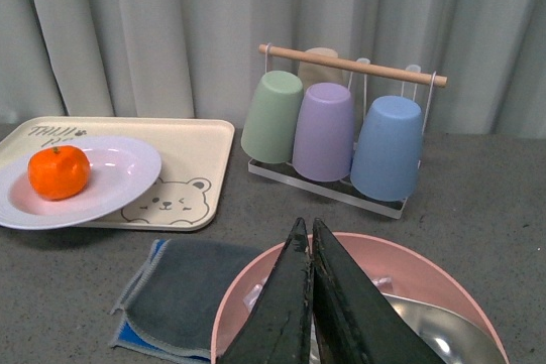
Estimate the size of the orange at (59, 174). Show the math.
Real size ≈ 6.8 cm
Edge pixels: (52, 148), (66, 197)
Size in the image = √((66 − 52)² + (197 − 148)²) = 51 px
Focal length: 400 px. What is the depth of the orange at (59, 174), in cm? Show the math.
Distance = focal length × real size ÷ size in the image = 400 × 6.8 ÷ 51 = 53.3 cm
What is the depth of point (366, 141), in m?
0.458
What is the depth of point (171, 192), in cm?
57.0
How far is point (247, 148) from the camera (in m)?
0.547
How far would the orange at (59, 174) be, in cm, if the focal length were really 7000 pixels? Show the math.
Distance = focal length × real size ÷ size in the image = 7000 × 6.8 ÷ 51 = 933.3 cm
